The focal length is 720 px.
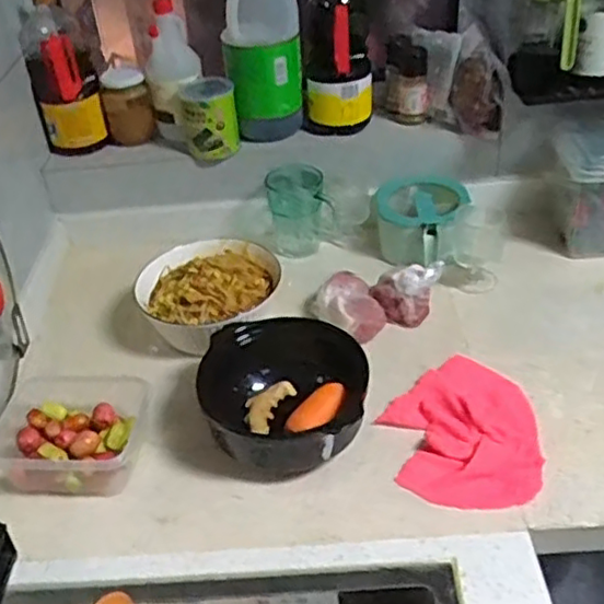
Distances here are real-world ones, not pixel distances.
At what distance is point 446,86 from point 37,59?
59.7 cm

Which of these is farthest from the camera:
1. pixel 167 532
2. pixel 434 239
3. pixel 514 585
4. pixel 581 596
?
pixel 581 596

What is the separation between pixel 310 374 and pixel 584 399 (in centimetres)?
31.1

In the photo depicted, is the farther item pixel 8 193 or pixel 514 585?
pixel 8 193

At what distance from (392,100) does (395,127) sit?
0.04 meters

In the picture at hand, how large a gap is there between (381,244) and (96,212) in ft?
1.46

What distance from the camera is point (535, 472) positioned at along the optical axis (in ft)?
2.46

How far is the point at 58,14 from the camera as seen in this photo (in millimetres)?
1021

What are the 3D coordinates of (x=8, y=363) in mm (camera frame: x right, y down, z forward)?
(-362, 76, 875)

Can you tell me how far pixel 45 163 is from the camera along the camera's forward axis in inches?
42.35

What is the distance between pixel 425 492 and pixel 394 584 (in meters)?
0.10

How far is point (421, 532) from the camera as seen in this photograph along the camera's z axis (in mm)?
712

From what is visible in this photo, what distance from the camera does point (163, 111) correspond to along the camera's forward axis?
1082mm

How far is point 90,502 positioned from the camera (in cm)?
76.4

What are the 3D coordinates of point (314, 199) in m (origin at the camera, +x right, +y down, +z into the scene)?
(0.018, -0.150, 1.050)

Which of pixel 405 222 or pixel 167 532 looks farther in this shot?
pixel 405 222

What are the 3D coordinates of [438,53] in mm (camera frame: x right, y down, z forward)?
(195, -358, 1034)

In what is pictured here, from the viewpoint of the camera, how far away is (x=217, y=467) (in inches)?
32.54

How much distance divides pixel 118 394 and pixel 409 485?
13.86 inches

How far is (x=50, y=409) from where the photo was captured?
0.84m

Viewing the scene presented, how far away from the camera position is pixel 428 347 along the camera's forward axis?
2.950 feet

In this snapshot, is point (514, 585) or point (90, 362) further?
point (90, 362)

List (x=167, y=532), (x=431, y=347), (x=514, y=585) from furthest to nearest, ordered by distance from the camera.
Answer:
(x=431, y=347) > (x=167, y=532) > (x=514, y=585)
